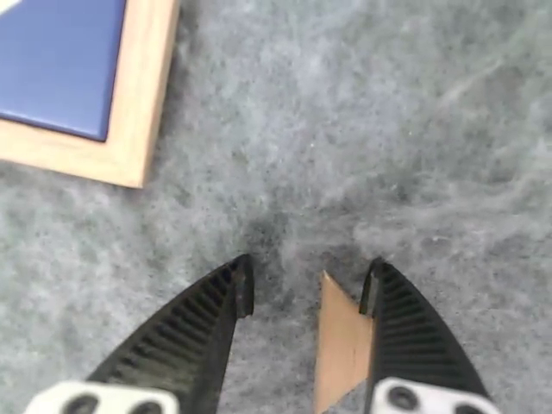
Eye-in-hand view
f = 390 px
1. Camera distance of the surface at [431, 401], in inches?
~2.8 in
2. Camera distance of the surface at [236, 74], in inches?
~4.2 in
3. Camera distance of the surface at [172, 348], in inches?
~3.4 in
